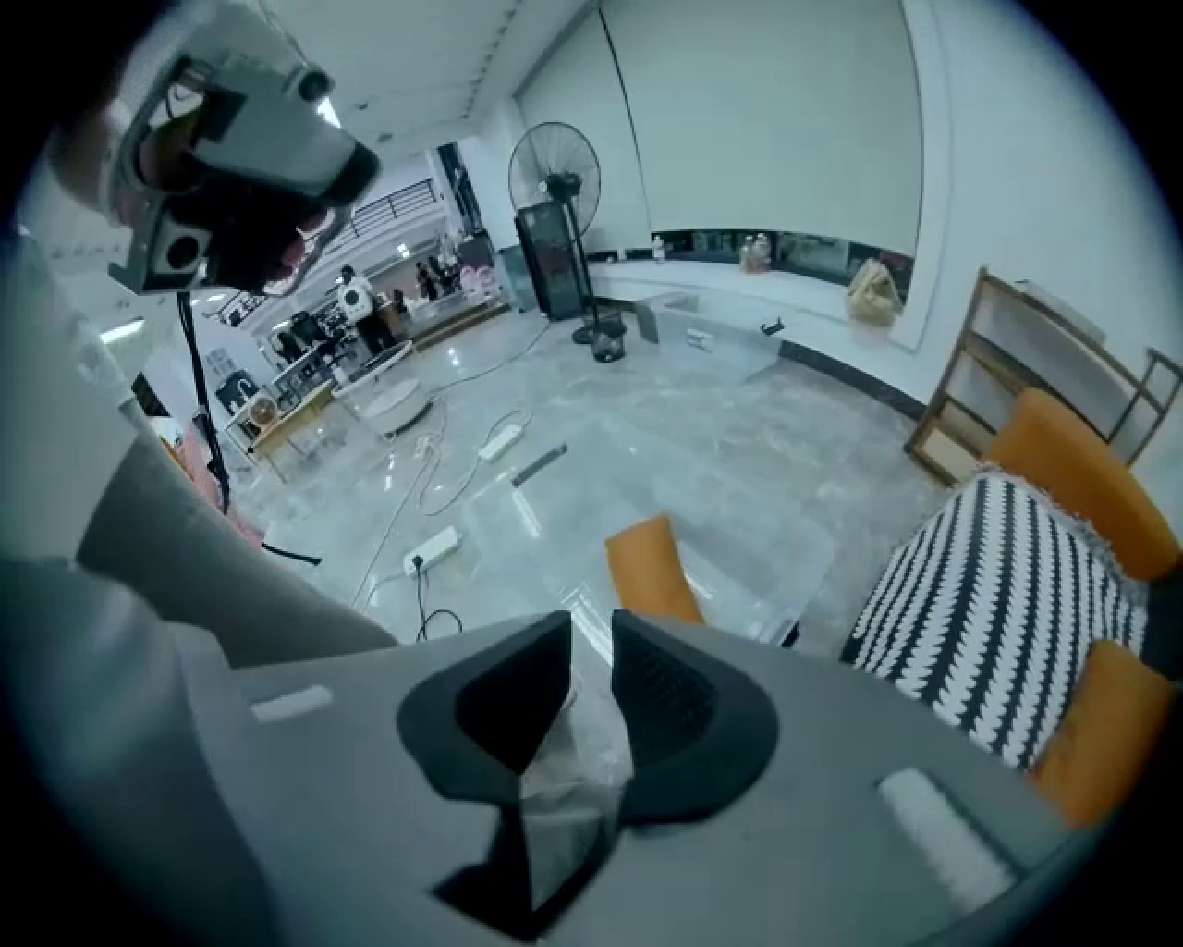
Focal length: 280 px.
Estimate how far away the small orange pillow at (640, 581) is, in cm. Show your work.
Actual span ≈ 15.5 cm
Endpoints: (618, 589), (681, 568)
Apparent span = √((681 − 618)² + (589 − 568)²) = 66 px
Depth = focal length × actual span ÷ apparent span = 280 × 15.5 ÷ 66 = 65.8 cm
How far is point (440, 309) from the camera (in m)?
3.999
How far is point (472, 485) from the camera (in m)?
1.133
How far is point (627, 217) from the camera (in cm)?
181.1
